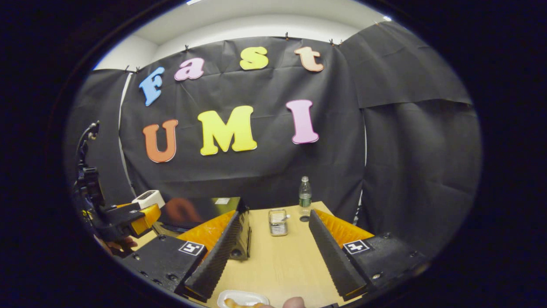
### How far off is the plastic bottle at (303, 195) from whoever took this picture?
Maybe 65.9 cm.

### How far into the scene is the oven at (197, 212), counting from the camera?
Approximately 40.0 cm.

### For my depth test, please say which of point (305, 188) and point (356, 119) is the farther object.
Point (356, 119) is farther.

